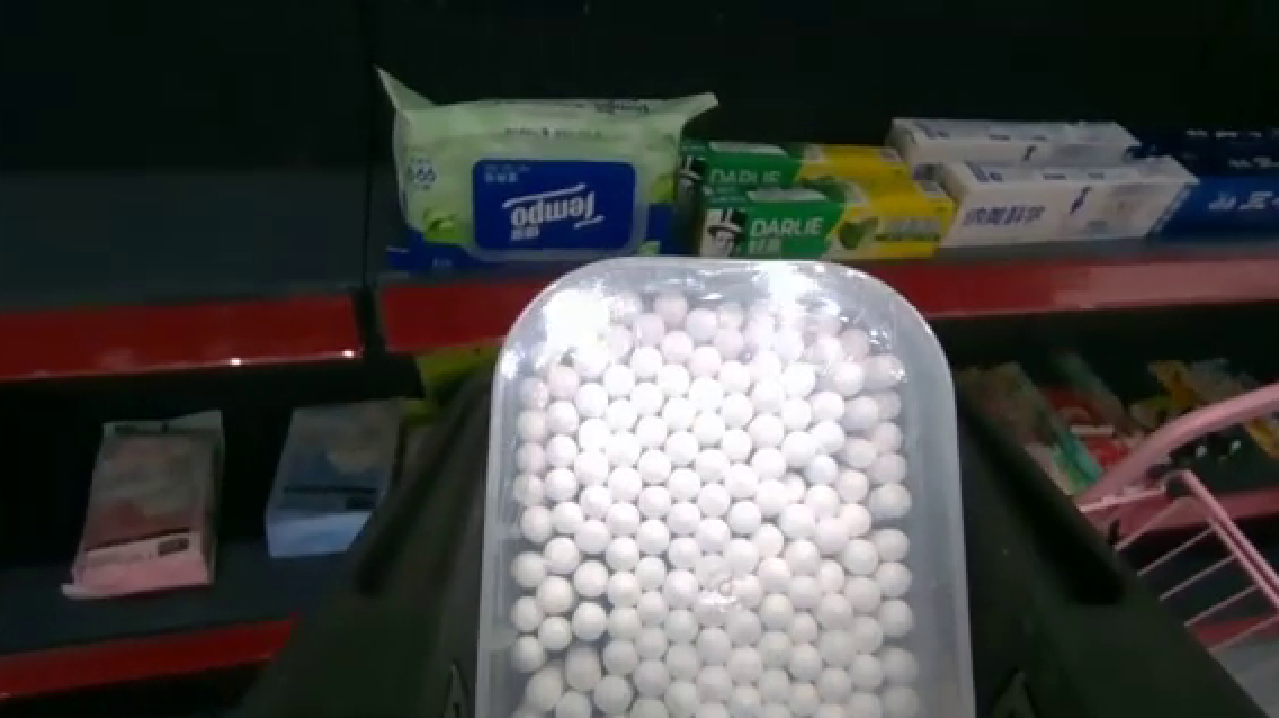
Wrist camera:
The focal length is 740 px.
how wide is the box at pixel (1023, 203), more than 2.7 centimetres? Yes.
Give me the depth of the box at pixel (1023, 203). Its depth is about 54.4 centimetres.
